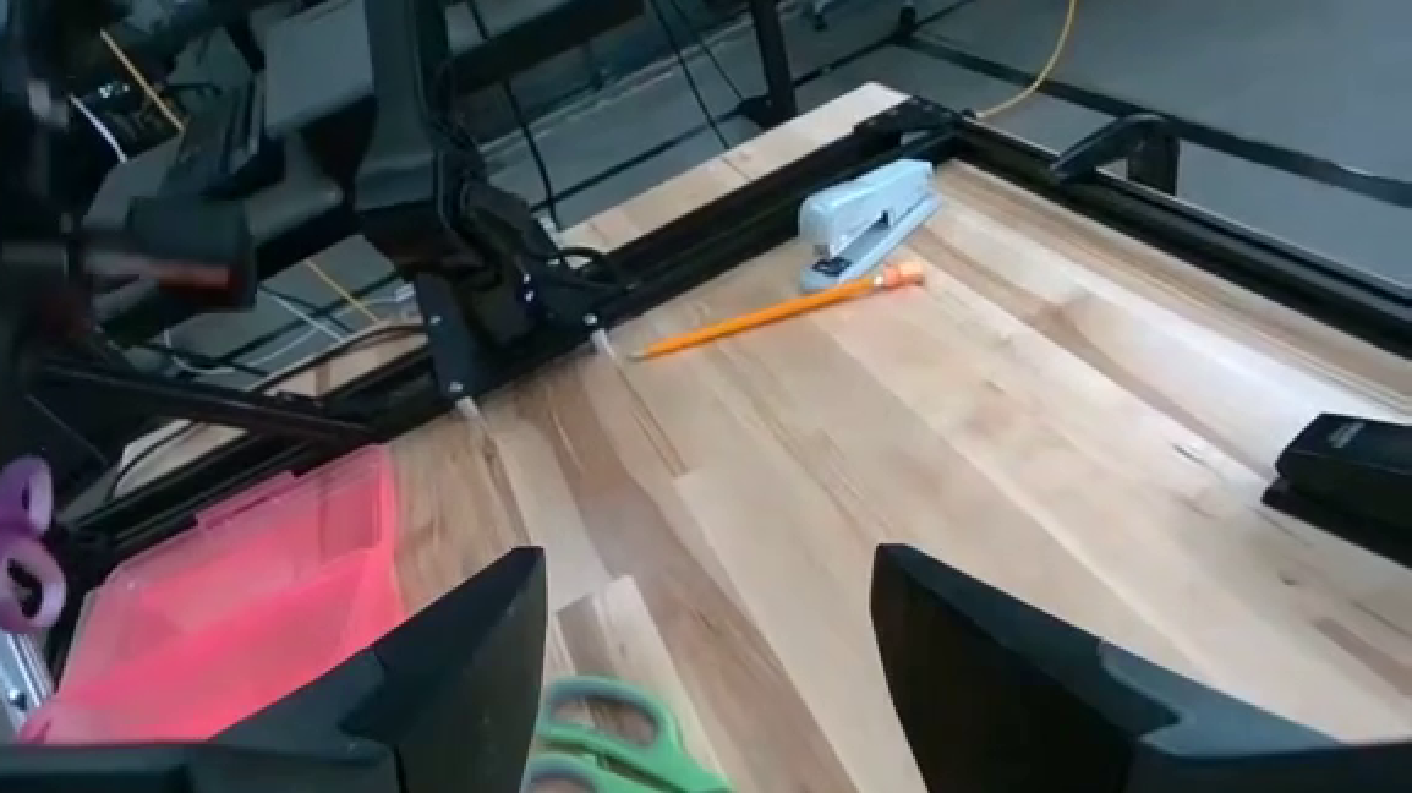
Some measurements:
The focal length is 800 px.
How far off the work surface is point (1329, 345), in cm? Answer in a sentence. Its height is 0 cm.
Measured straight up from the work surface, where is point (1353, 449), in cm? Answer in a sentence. Its height is 4 cm.
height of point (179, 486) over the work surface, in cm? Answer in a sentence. It's 2 cm up.
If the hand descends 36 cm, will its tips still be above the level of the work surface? No.
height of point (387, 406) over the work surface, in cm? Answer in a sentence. Its height is 2 cm.
